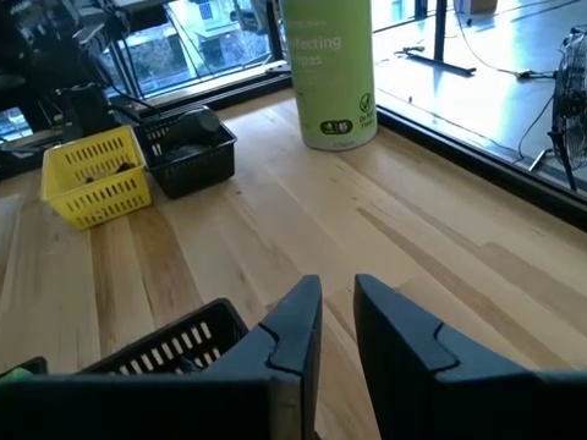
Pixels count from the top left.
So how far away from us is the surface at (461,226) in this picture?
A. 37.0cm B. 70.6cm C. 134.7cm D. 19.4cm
A. 37.0cm

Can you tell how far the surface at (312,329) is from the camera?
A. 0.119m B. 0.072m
B. 0.072m

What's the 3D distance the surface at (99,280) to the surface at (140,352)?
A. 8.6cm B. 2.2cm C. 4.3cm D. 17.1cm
D. 17.1cm

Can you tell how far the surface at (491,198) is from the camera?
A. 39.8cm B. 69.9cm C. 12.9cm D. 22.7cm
A. 39.8cm

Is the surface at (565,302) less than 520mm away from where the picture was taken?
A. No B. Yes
B. Yes

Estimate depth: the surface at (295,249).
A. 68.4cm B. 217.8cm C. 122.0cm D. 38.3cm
D. 38.3cm

